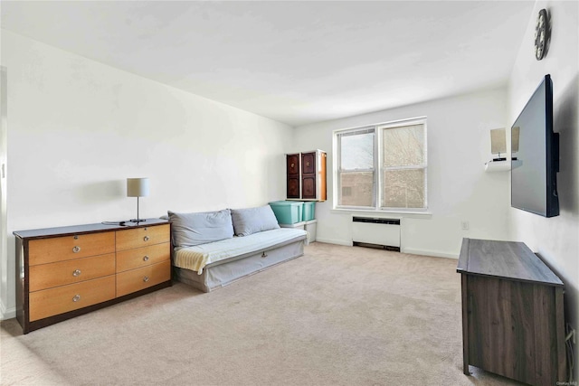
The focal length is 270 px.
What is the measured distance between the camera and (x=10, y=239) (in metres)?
2.39

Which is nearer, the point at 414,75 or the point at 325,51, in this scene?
the point at 325,51

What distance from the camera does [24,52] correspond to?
2.48 m

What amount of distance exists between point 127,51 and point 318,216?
4246mm

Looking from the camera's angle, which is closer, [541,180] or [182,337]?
[541,180]

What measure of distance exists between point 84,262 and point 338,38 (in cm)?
316

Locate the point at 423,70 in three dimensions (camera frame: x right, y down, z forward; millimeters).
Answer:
(1631, -1483, 3236)

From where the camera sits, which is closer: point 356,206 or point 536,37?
point 536,37

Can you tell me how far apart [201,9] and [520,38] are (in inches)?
116

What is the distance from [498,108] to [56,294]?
570cm

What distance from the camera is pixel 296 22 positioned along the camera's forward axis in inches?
89.7

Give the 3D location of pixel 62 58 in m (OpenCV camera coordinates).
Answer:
(-2.31, -1.37, 2.71)

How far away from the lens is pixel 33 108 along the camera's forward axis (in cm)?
253

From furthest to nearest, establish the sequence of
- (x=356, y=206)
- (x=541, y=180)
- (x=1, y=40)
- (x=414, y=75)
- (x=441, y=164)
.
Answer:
(x=356, y=206) → (x=441, y=164) → (x=414, y=75) → (x=1, y=40) → (x=541, y=180)

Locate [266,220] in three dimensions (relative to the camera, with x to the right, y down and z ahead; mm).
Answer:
(-397, 467, 4586)

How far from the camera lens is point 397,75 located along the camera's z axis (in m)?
3.35

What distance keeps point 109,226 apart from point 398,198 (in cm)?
438

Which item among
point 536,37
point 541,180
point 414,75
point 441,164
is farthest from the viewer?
point 441,164

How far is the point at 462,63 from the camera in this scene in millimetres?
3072

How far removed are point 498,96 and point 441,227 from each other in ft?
6.88

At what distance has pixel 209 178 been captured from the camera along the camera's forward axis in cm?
422

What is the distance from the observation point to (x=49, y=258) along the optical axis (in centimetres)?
226

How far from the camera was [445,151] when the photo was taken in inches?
169
